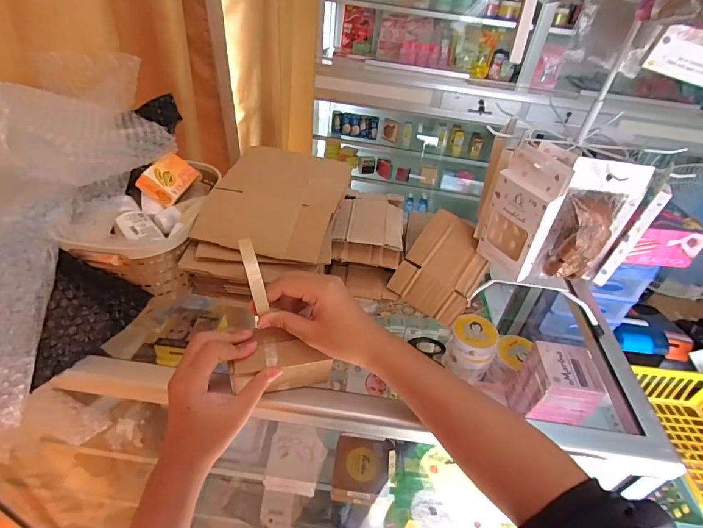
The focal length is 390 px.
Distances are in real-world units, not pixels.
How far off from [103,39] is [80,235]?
0.43 metres

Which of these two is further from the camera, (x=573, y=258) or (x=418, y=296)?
(x=418, y=296)

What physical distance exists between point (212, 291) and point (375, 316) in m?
0.31

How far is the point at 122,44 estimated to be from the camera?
2.425 ft

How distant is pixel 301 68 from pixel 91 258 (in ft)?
4.09

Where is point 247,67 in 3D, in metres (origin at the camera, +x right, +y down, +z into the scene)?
(-0.286, -0.540, 1.073)

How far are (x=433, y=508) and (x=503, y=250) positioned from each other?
1.10m

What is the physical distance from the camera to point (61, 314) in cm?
42.6

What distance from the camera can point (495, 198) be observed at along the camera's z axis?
17.80 inches

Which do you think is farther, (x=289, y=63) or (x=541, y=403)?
(x=289, y=63)

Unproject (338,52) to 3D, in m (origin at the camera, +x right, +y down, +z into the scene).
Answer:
(-0.062, -0.997, 1.844)

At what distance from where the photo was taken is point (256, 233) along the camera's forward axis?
48.2 cm

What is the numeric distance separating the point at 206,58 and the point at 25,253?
635mm

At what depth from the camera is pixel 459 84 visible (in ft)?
5.59

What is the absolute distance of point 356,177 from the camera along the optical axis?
6.697 ft

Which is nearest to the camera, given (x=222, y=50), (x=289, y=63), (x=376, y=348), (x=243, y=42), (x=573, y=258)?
(x=376, y=348)

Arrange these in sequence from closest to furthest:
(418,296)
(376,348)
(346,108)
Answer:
1. (376,348)
2. (418,296)
3. (346,108)

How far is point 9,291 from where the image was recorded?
37.9cm

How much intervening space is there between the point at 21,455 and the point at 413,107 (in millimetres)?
1741

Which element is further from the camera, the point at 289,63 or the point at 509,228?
the point at 289,63

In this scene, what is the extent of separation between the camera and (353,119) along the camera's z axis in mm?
1860

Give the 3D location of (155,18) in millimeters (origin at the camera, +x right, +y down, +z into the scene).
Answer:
(-356, -445, 708)

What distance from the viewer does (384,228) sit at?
1.723 ft
